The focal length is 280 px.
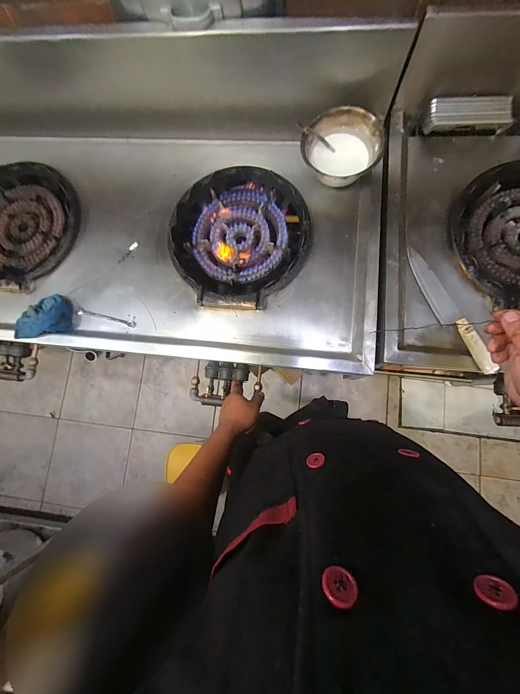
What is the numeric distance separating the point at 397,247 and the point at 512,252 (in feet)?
0.851

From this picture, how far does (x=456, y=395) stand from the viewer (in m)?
1.331

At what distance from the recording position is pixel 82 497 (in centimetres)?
144.7

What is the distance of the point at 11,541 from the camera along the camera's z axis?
1.000 metres

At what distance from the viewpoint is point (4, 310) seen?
71.9cm

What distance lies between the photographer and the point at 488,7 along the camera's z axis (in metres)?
0.514

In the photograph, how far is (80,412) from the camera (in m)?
1.466

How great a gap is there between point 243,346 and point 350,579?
19.42 inches

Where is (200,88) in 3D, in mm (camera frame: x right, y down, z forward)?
(-139, -597, 645)

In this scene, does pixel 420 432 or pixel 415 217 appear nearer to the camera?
pixel 415 217

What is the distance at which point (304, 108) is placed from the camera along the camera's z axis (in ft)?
2.209

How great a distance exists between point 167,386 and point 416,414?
4.113 feet

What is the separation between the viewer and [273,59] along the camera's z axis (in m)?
0.589

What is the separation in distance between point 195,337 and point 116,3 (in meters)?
0.672

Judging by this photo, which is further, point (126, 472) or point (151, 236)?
point (126, 472)

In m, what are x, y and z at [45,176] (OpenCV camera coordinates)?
(-0.556, -0.441, 0.722)

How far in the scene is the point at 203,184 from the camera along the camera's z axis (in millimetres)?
686

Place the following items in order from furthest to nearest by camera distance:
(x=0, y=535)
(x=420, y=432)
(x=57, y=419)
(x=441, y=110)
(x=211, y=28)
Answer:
(x=57, y=419)
(x=420, y=432)
(x=0, y=535)
(x=441, y=110)
(x=211, y=28)

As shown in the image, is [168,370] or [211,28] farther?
[168,370]

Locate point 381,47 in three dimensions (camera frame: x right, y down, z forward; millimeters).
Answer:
(237, -586, 544)

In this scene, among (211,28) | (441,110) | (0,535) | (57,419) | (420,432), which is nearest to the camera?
(211,28)

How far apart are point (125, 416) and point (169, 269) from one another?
3.410 ft

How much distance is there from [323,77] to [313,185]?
208 mm
